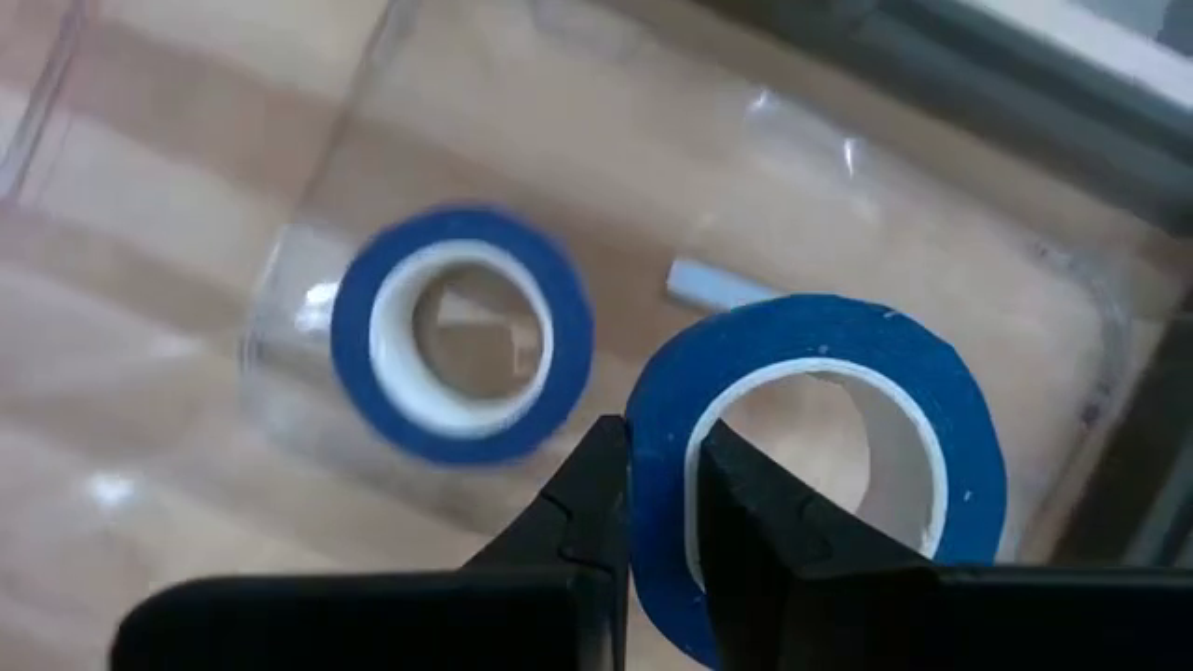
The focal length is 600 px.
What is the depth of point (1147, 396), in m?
0.177
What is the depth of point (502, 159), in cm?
16.6
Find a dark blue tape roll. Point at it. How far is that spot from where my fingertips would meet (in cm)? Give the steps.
Where the fingertips would meet: pixel (664, 437), depth ≈ 10.9 cm
Dark blue tape roll: pixel (481, 224), depth ≈ 14.1 cm
Ahead = object depth − fingertip depth = 14.1 − 10.9 = 3.2 cm
Right of the fingertips ≈ -4.0 cm
Down from the fingertips ≈ -4.4 cm
Total distance = √(ahead² + right² + down²) = √(3.2² + (-4.0)² + (-4.4)²) = 6.8 cm
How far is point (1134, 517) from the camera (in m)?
0.176
